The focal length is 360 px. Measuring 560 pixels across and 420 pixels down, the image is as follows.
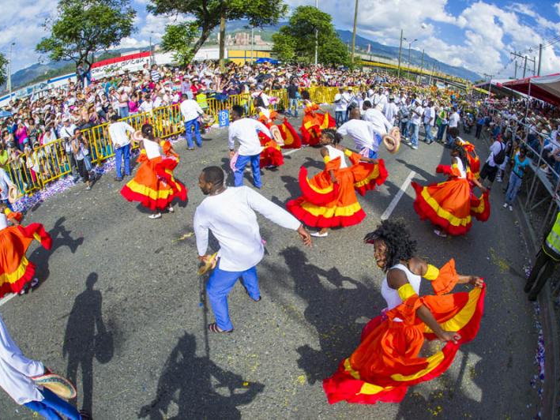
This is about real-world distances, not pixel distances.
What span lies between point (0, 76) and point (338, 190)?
3155 inches

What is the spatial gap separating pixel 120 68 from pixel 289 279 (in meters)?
44.5

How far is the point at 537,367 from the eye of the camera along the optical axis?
4225 mm

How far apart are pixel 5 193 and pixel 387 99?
45.4 feet

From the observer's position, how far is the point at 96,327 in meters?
4.68

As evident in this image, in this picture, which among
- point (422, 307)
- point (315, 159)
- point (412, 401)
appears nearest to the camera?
point (422, 307)

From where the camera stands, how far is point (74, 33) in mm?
37092

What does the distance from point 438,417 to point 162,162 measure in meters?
5.93

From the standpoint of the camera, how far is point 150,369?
4.02 metres

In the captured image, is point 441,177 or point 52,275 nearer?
point 52,275

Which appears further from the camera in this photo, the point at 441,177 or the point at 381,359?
the point at 441,177

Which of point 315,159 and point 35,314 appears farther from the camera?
point 315,159

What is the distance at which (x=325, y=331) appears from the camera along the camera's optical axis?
4461mm

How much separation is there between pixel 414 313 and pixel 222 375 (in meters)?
2.16

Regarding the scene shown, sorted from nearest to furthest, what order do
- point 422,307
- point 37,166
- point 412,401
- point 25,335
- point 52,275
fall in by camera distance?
point 422,307, point 412,401, point 25,335, point 52,275, point 37,166

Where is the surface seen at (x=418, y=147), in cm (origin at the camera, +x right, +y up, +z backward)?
(542, 246, -1420)

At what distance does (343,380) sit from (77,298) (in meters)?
4.03

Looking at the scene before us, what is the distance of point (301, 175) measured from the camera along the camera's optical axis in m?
6.49

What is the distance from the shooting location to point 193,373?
393cm

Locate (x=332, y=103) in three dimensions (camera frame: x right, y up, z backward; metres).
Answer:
(3.40, 6.80, -23.30)

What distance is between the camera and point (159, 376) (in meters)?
3.92

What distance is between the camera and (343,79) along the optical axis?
29210mm

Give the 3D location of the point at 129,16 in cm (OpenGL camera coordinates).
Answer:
(-1676, 2157, -4085)
